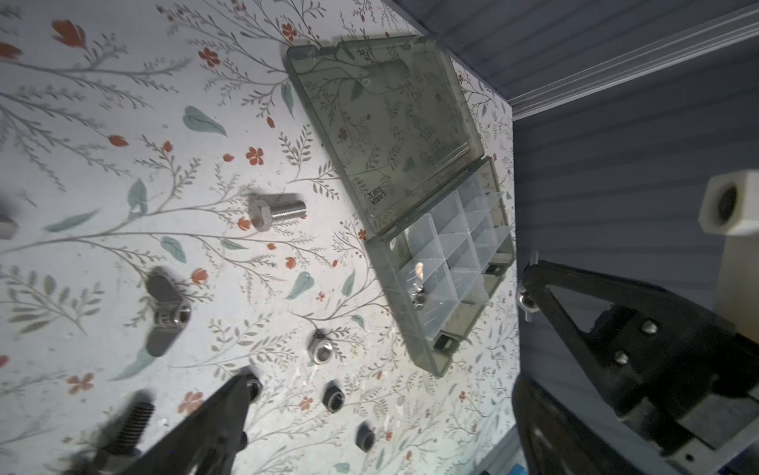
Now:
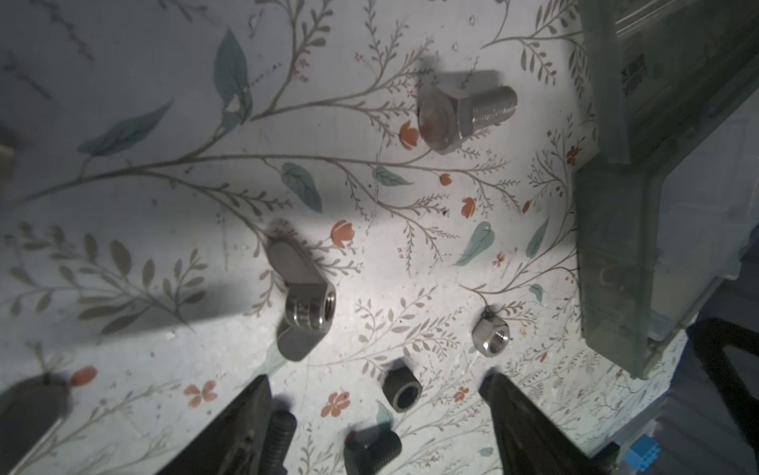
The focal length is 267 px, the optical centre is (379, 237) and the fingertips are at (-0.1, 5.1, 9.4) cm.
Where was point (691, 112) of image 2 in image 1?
[409, 212]
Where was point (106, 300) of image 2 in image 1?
[31, 310]
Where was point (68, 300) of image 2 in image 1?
[7, 309]
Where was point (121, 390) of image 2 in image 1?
[21, 375]
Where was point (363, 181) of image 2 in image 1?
[214, 247]
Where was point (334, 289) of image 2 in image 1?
[190, 307]
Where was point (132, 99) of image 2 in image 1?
[79, 207]
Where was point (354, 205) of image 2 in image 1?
[208, 259]
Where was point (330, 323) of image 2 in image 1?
[185, 328]
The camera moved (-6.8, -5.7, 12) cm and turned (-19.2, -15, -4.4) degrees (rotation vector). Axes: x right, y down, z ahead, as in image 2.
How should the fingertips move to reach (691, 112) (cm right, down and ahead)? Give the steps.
In image 1: (409, 212)
Lens distortion: small
Corrected for the turn = (409, 212) rotated by (19.2, 15, 4.4) degrees = (497, 115)
Parallax in x = 497 - 691 = -194 px
Pixels from centre = 497 - 379 = 118 px
Depth = (focal length * move right - pixels from centre * move ahead) / parallax = (267 * (-6.8) - 118 * 12) / (-194) = (-1815.6 - 1416) / (-194) = -3231.6 / (-194) = 16.7 cm
Right of the camera: about 19.6 cm
Down from the camera: about -7.4 cm
From the fingertips = (right, down, depth) - fingertips = (19.6, -7.4, 16.7) - (-0.1, 5.1, 9.4) = (19.7, -12.5, 7.3) cm
Between the fingers? no
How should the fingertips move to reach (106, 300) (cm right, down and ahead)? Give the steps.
In image 1: (31, 310)
Lens distortion: small
Corrected for the turn = (31, 310) rotated by (19.2, 15, 4.4) degrees = (177, 194)
Parallax in y = 194 - 300 = -106 px
Pixels from centre = 194 - 237 = -43 px
Depth = (focal length * move down - pixels from centre * move ahead) / parallax = (267 * (-5.7) - (-43) * 12) / (-106) = (-1521.9 - (-516)) / (-106) = -1005.9 / (-106) = 9.5 cm
Right of the camera = (x - centre x) * depth / focal length = (106 - 379) * 9.5 / 267 = -9.7 cm
Down from the camera = (y - centre y) * depth / focal length = (300 - 237) * 9.5 / 267 = 2.2 cm
From the fingertips = (right, down, depth) - fingertips = (-9.7, 2.2, 9.5) - (-0.1, 5.1, 9.4) = (-9.6, -2.9, 0.1) cm
Between the fingers? no
